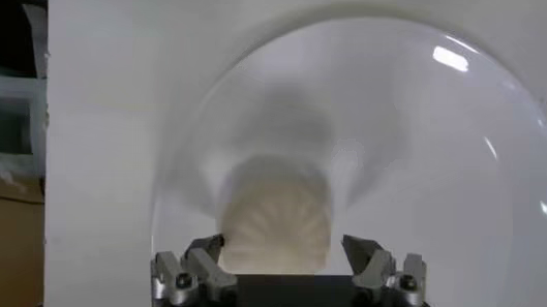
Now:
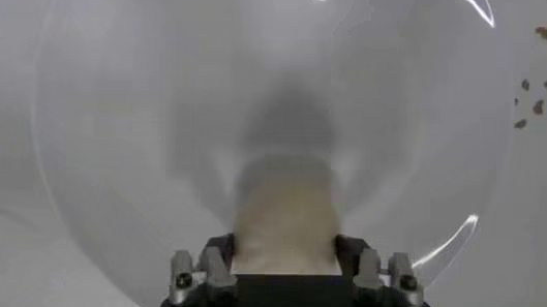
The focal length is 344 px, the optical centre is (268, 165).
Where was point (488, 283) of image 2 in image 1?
out of view
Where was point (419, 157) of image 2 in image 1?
[492, 269]
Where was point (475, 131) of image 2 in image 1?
[542, 244]
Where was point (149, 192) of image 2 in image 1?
out of view
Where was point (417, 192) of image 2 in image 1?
[492, 302]
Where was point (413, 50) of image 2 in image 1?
[482, 172]
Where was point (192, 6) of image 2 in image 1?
[287, 141]
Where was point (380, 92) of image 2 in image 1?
[454, 211]
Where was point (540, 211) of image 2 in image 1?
out of view
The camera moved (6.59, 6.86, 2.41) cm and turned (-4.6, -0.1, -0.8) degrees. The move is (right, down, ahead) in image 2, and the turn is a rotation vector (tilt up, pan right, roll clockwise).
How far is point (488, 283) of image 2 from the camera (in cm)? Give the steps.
Match in image 1: out of view, so can't triangulate
Estimated depth ≈ 26.1 cm
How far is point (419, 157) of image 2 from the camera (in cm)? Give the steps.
Match in image 1: (492, 269)
Lens distortion: small
Without the rotation = (492, 269) rotated by (4.6, 0.1, 0.8) degrees = (487, 243)
Disparity in y = 243 − 157 = 86 px
Pixels from centre = 243 − 165 = 78 px
Depth = (focal length × move down − pixels from centre × move ahead) ÷ disparity = (344 × 6.86 − 78 × 2.41) ÷ 86 = (2359.84 − 187.98) ÷ 86 = 2171.86 ÷ 86 = 25.3 cm
